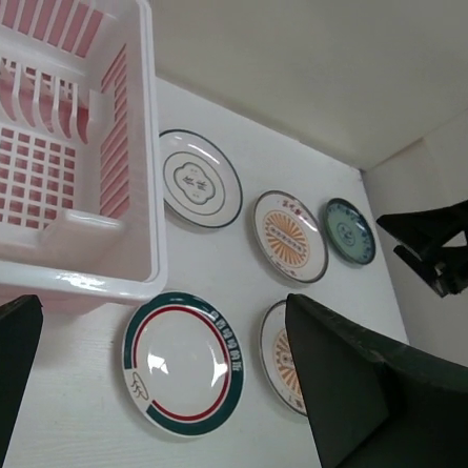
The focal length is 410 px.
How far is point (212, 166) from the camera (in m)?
0.698
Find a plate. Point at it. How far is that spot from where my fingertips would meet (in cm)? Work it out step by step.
Where the fingertips would meet: pixel (160, 303), depth ≈ 14.9 cm
Plate: pixel (181, 351), depth ≈ 52.4 cm
Forward = object depth - fingertip depth = 52.4 - 14.9 = 37.5 cm
Right of the fingertips ≈ 1.2 cm
Down from the fingertips ≈ 10.3 cm
Distance = √(forward² + right² + down²) = √(37.5² + 1.2² + 10.3²) = 38.9 cm
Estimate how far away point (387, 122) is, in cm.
87.0
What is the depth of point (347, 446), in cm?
9.7
